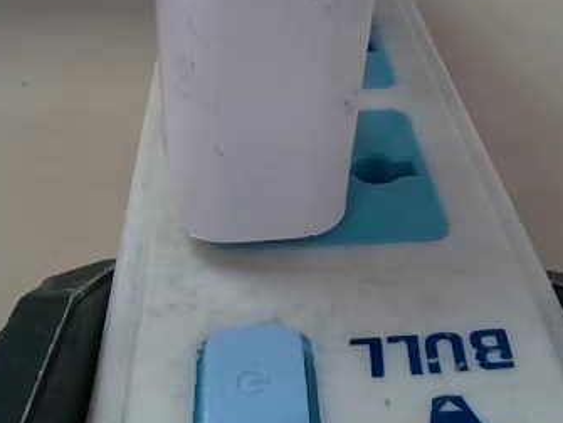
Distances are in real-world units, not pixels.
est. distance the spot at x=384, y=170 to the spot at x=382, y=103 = 1.7 cm
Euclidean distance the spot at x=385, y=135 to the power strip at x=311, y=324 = 4.1 cm
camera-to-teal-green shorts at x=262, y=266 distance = Not in this picture
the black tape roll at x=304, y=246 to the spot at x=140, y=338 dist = No black tape roll in this image
